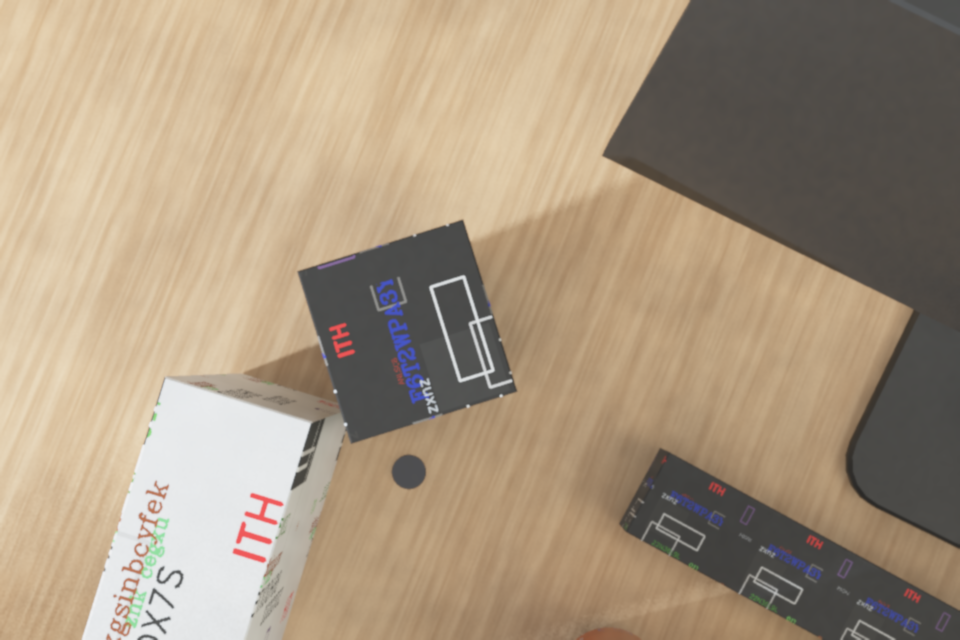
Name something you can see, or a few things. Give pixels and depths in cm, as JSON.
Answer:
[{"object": "coin", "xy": [408, 471], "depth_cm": 82.1}]

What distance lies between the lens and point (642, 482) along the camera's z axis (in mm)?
817

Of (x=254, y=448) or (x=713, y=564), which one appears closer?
(x=254, y=448)

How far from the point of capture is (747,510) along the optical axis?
2.566 feet

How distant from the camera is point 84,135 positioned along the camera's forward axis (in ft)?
2.717

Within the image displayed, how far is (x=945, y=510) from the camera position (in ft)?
2.666

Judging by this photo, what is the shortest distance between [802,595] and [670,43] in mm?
413

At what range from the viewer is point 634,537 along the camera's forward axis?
0.822 meters

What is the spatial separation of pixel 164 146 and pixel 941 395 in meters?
0.426

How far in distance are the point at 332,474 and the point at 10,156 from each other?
0.782 feet

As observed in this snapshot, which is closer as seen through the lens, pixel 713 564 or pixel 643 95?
pixel 643 95

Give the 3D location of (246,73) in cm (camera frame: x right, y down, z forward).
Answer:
(-12.3, -13.0, 82.9)

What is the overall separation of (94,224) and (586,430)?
28.0cm

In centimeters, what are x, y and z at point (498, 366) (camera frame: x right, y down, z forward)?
(0.7, 1.8, 62.5)

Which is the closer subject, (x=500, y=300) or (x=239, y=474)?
(x=239, y=474)

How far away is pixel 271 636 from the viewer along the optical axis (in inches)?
29.38

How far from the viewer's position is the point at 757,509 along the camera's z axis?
30.79 inches

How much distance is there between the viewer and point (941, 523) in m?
0.812
